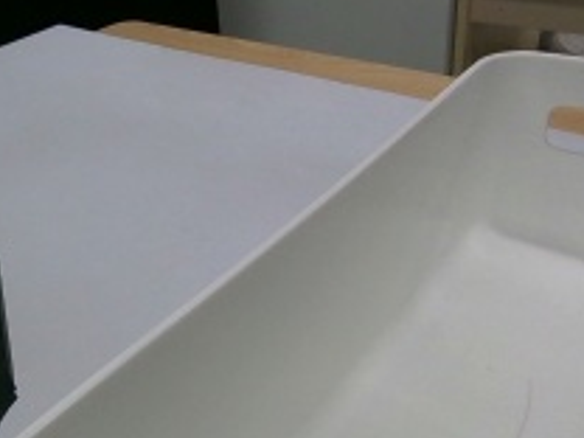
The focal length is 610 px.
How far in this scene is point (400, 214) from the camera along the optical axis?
241 mm

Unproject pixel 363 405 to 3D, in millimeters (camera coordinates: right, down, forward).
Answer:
(27, 72, 237)

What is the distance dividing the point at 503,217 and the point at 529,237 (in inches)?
0.60

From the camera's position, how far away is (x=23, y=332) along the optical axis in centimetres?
28.5

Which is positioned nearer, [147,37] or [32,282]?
[32,282]

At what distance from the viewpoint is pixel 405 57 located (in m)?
1.611

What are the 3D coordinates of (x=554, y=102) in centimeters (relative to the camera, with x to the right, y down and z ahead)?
(11.5, -5.1, 27.8)

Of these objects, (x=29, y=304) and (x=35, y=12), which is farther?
(x=35, y=12)

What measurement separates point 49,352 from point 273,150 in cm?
20.8

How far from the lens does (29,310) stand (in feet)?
0.975

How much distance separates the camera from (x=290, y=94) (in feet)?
1.628

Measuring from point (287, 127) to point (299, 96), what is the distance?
5.4cm

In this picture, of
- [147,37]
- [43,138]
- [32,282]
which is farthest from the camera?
[147,37]

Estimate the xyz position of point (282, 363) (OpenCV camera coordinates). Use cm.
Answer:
(-0.4, 4.7, 19.8)

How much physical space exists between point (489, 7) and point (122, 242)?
1.377m

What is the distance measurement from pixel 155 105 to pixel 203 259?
0.221m

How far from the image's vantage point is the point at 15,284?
315mm

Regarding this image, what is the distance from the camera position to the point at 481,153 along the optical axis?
29.5 cm

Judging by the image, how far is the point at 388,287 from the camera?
255mm

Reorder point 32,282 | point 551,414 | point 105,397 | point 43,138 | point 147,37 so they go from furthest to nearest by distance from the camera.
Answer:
1. point 147,37
2. point 43,138
3. point 32,282
4. point 551,414
5. point 105,397

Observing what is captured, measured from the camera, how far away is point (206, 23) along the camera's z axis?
5.792 ft

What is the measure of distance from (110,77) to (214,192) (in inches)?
9.78

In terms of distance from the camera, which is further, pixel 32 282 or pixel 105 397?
pixel 32 282
